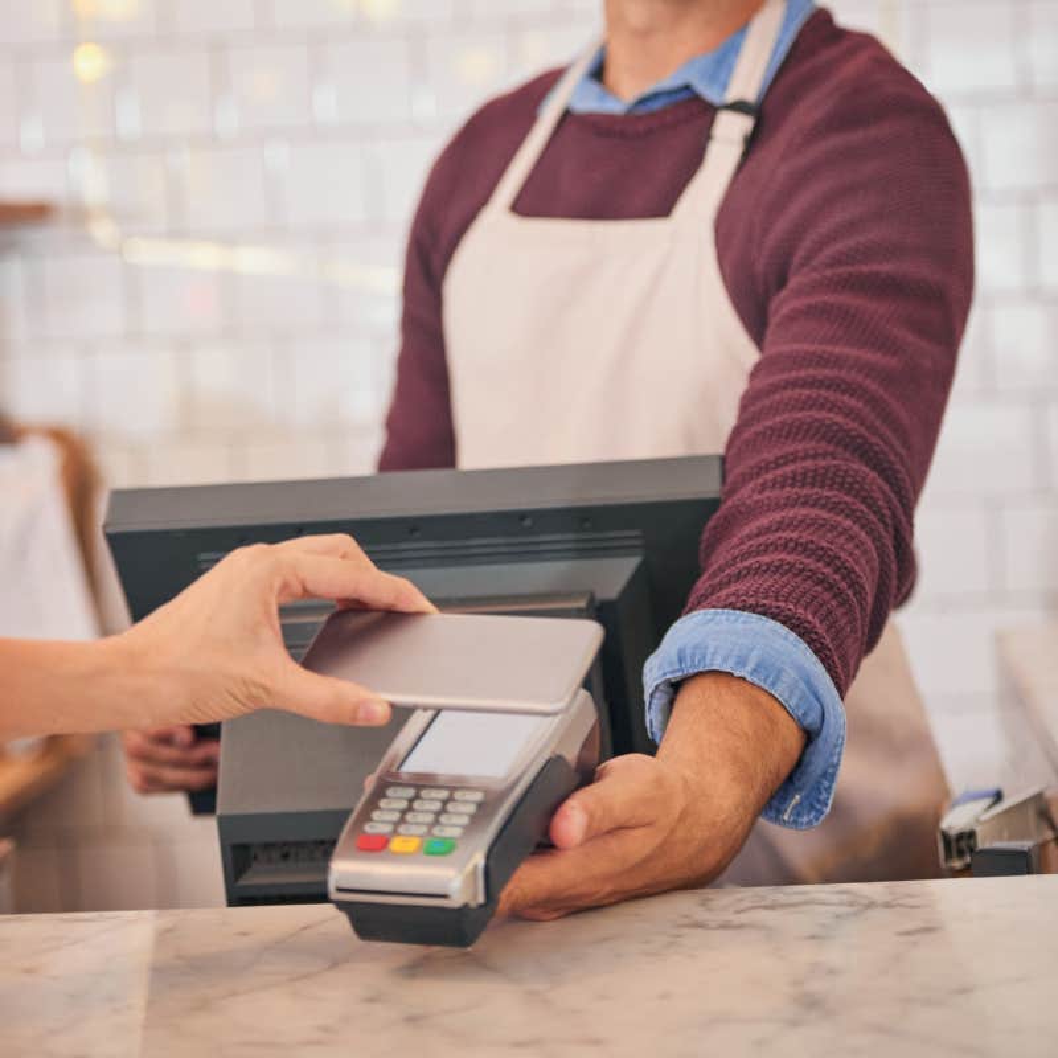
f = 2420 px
(1) If I drew a straight line from the black device on counter at [460, 568] to the apron neck strap at [540, 134], how long would it be? (in meters)
Solution: 0.71 m
(2) Could you estimate how far the black device on counter at [460, 568] is from the camera? (in meters)
Solution: 1.39 m
(3) Which is the more faraway one, the apron neck strap at [540, 134] or the silver phone back at [458, 657]?
Solution: the apron neck strap
(4) Next, the distance between the silver phone back at [458, 657] and the card payment terminal at [464, 779]. (in meters)
Solution: 0.06 m
(5) Can you tell if pixel [56, 706] is more than 0.5 m away from the camera?
Solution: yep
(6) Give the 3D distance separating pixel [56, 706] and pixel [573, 167]. (in meters)
Solution: 0.98 m
